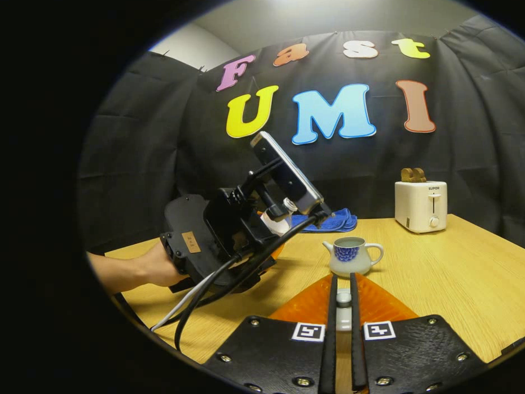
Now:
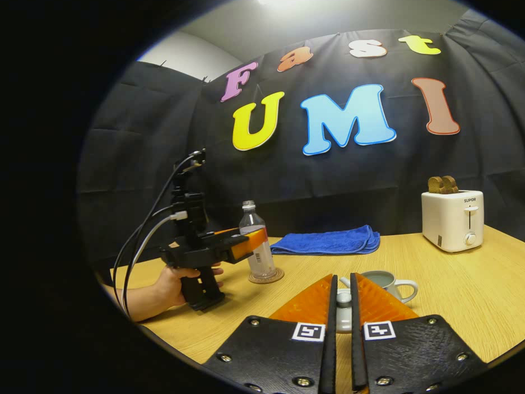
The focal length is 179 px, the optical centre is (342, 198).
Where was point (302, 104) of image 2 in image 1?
[294, 98]
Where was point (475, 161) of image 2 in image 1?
[447, 157]
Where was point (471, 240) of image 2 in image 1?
[435, 223]
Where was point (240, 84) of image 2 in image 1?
[236, 75]
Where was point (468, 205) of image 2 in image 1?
[432, 193]
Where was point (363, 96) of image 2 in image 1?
[350, 94]
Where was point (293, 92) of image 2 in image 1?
[286, 87]
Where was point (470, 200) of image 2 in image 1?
[434, 189]
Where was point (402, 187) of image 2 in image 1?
[378, 176]
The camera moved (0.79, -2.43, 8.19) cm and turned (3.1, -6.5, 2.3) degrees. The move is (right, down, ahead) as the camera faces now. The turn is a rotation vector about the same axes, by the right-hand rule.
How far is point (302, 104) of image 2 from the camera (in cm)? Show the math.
Match in image 1: (294, 98)
Lens distortion: too large to triangulate
Depth ≈ 64.9 cm
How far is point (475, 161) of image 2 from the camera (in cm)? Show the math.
Match in image 1: (447, 157)
Lens distortion: too large to triangulate
Depth ≈ 54.0 cm
